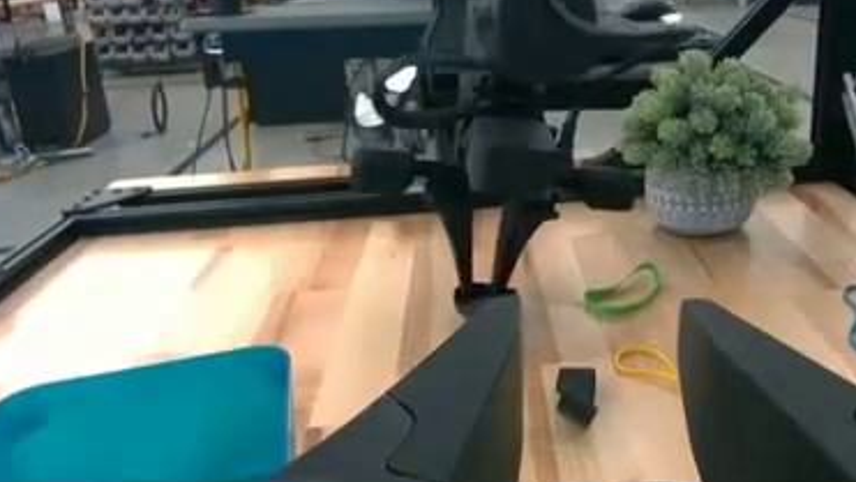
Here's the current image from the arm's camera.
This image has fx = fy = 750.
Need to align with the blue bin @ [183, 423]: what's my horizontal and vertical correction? 17.9 cm left, then 16.5 cm down
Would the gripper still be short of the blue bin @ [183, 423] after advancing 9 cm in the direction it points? Yes
